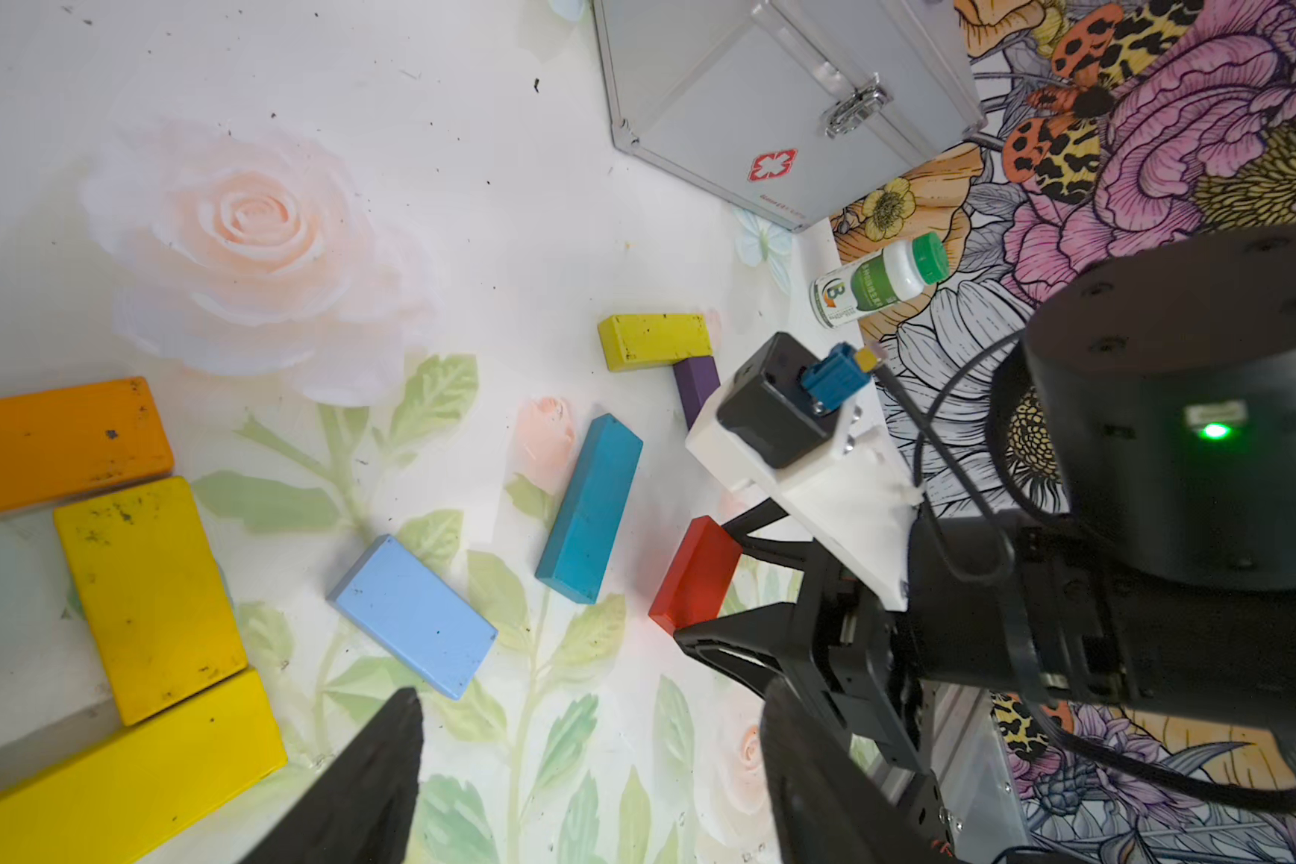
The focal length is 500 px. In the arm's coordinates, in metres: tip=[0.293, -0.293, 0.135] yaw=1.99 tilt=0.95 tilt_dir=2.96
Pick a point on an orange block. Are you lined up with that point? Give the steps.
Orange block: at (28, 454)
Going straight down, the gripper lands at: (400, 653)
Gap right in the picture: about -0.105 m
Gap up in the picture: about 0.055 m
Picture right, in the arm's axes = (cos(yaw), sin(yaw)) = (cos(1.99), sin(1.99)) = (-0.407, 0.913)
Picture up, in the arm's axes = (-sin(yaw), cos(yaw)) = (-0.913, -0.407)
Move = gap right * picture right + gap up * picture up = -0.105 * (-0.407, 0.913) + 0.055 * (-0.913, -0.407) = (-0.007, -0.118) m
Target = tip + move = (0.293, -0.293) + (-0.007, -0.118) = (0.286, -0.411) m
Distance to move = sqrt((-0.007)^2 + (-0.118)^2) = 0.118 m
Lined up (within 0.02 m)? 0.118 >= 0.02, so no
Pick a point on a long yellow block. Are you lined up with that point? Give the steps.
Long yellow block: at (129, 782)
Going straight down, the gripper lands at: (400, 653)
Gap right in the picture: about -0.069 m
Gap up in the picture: about -0.025 m
Picture right, in the arm's axes = (cos(yaw), sin(yaw)) = (cos(1.99), sin(1.99)) = (-0.407, 0.913)
Picture up, in the arm's axes = (-sin(yaw), cos(yaw)) = (-0.913, -0.407)
Move = gap right * picture right + gap up * picture up = -0.069 * (-0.407, 0.913) + (-0.025) * (-0.913, -0.407) = (0.051, -0.053) m
Target = tip + move = (0.293, -0.293) + (0.051, -0.053) = (0.344, -0.346) m
Distance to move = sqrt(0.051^2 + (-0.053)^2) = 0.074 m
Lined up (within 0.02 m)? 0.074 >= 0.02, so no
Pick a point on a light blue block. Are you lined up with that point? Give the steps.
Light blue block: at (412, 616)
Going straight down, the gripper lands at: (400, 653)
Gap right in the picture: about 0.003 m
Gap up in the picture: about 0.013 m
Picture right, in the arm's axes = (cos(yaw), sin(yaw)) = (cos(1.99), sin(1.99)) = (-0.407, 0.913)
Picture up, in the arm's axes = (-sin(yaw), cos(yaw)) = (-0.913, -0.407)
Move = gap right * picture right + gap up * picture up = 0.003 * (-0.407, 0.913) + 0.013 * (-0.913, -0.407) = (-0.013, -0.003) m
Target = tip + move = (0.293, -0.293) + (-0.013, -0.003) = (0.280, -0.296) m
Distance to move = sqrt((-0.013)^2 + (-0.003)^2) = 0.013 m
Lined up (within 0.02 m)? 0.013 < 0.02, so yes
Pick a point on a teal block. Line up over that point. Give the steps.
Teal block: at (589, 508)
Going straight down, the gripper lands at: (400, 653)
Gap right in the picture: about 0.088 m
Gap up in the picture: about 0.057 m
Picture right, in the arm's axes = (cos(yaw), sin(yaw)) = (cos(1.99), sin(1.99)) = (-0.407, 0.913)
Picture up, in the arm's axes = (-sin(yaw), cos(yaw)) = (-0.913, -0.407)
Move = gap right * picture right + gap up * picture up = 0.088 * (-0.407, 0.913) + 0.057 * (-0.913, -0.407) = (-0.088, 0.057) m
Target = tip + move = (0.293, -0.293) + (-0.088, 0.057) = (0.205, -0.236) m
Distance to move = sqrt((-0.088)^2 + 0.057^2) = 0.105 m
Lined up to begin with (within 0.02 m)? 0.105 >= 0.02, so no
